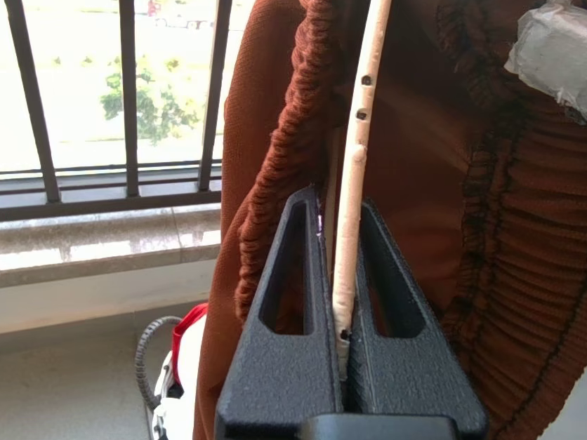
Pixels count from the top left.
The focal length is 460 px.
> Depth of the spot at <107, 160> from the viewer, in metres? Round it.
about 0.80 metres
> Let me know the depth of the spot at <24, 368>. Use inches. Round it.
about 35 inches
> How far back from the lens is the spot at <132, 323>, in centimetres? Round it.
about 99 centimetres
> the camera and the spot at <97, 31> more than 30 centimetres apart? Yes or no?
yes
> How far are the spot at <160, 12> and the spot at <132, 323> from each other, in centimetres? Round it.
about 65 centimetres
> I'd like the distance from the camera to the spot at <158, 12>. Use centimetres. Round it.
about 61 centimetres
